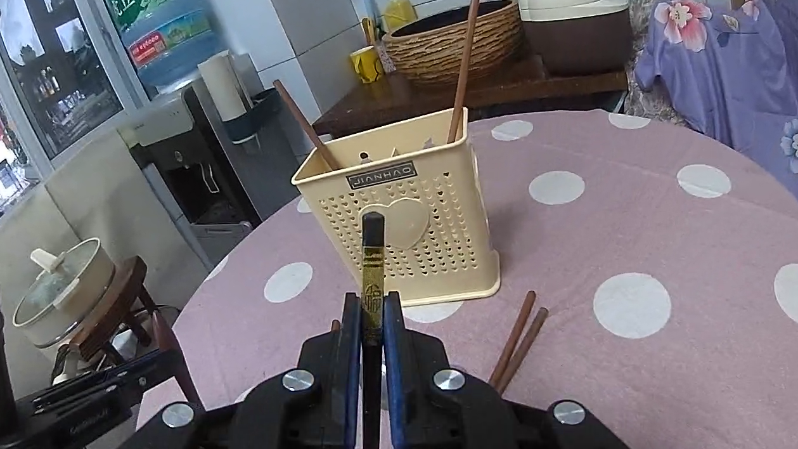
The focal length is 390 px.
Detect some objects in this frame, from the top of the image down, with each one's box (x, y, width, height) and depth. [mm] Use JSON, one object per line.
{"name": "yellow mug", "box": [349, 46, 36, 38], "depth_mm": 1166}
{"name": "white paper towel roll", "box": [198, 51, 48, 71], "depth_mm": 856}
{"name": "beige plastic basket", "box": [292, 108, 208, 198], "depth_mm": 280}
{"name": "white electric pot", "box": [13, 238, 102, 111], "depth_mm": 555}
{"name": "wooden stool", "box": [68, 256, 90, 107], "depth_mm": 502}

